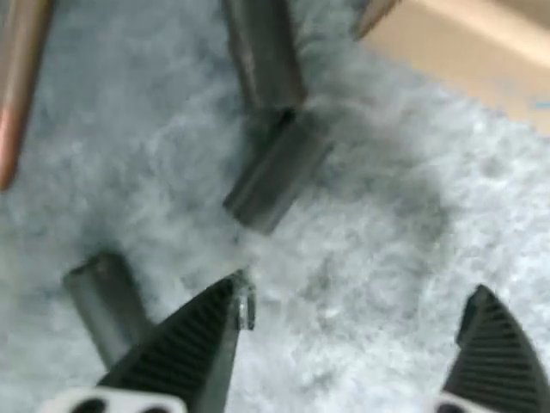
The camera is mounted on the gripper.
The distance separating the loose bolt near [21, 77] and pixel [245, 359] is roughly 116 millimeters.
In this image, the depth of the loose bolt near [21, 77] is roughly 115 millimeters.
The photo places pixel [245, 359] at a depth of 141 millimeters.
Of pixel [294, 21] and pixel [209, 371], the camera is farther from pixel [294, 21].
Of pixel [488, 15] and pixel [293, 283], the one nearer the lens is pixel [488, 15].
